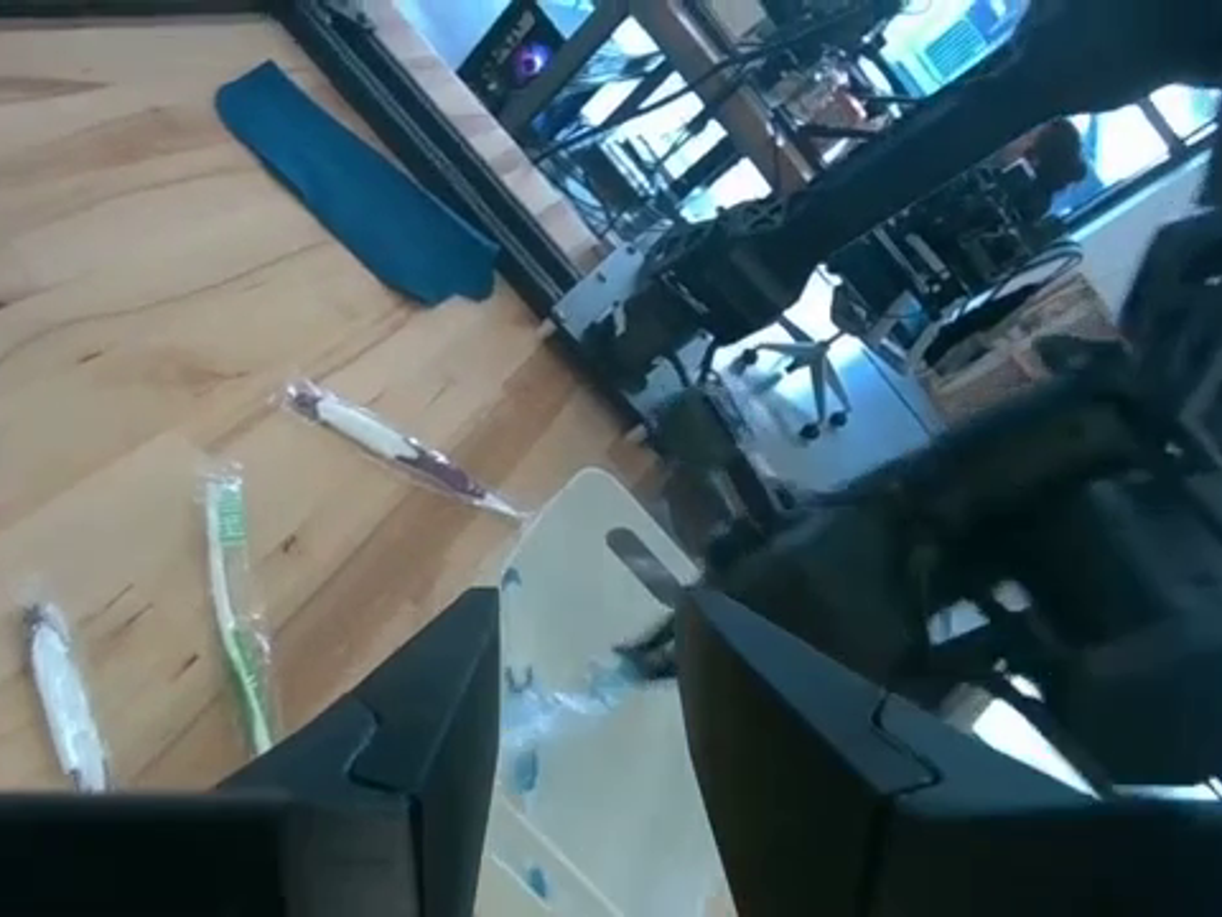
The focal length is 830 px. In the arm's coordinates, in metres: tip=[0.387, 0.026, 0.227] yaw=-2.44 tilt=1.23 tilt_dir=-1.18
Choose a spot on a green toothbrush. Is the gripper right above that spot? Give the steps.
Green toothbrush: pixel (235, 615)
Spot straight below the gripper: below the picture
Offset right in the picture ≈ 0.025 m
Offset up in the picture ≈ 0.128 m
Picture right, in the arm's axes = (cos(yaw), sin(yaw)) = (cos(-2.44), sin(-2.44)) = (-0.764, -0.645)
Picture up, in the arm's axes = (-sin(yaw), cos(yaw)) = (0.645, -0.764)
Move = offset right × picture right + offset up × picture up = 0.025 × (-0.764, -0.645) + 0.128 × (0.645, -0.764) = (0.063, -0.114) m
Goal = tip + move = (0.387, 0.026) + (0.063, -0.114) = (0.450, -0.088) m
Distance to move = √(0.063² + (-0.114)²) = 0.130 m
Lined up (within 0.02 m)? 0.130 ≥ 0.02, so no
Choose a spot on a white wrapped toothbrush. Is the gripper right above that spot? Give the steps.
White wrapped toothbrush: pixel (64, 701)
Spot straight below the gripper: below the picture
Offset right in the picture ≈ -0.024 m
Offset up in the picture ≈ 0.071 m
Picture right, in the arm's axes = (cos(yaw), sin(yaw)) = (cos(-2.44), sin(-2.44)) = (-0.764, -0.645)
Picture up, in the arm's axes = (-sin(yaw), cos(yaw)) = (0.645, -0.764)
Move = offset right × picture right + offset up × picture up = -0.024 × (-0.764, -0.645) + 0.071 × (0.645, -0.764) = (0.064, -0.039) m
Goal = tip + move = (0.387, 0.026) + (0.064, -0.039) = (0.451, -0.013) m
Distance to move = √(0.064² + (-0.039)²) = 0.075 m
Lined up (within 0.02 m)? 0.075 ≥ 0.02, so no
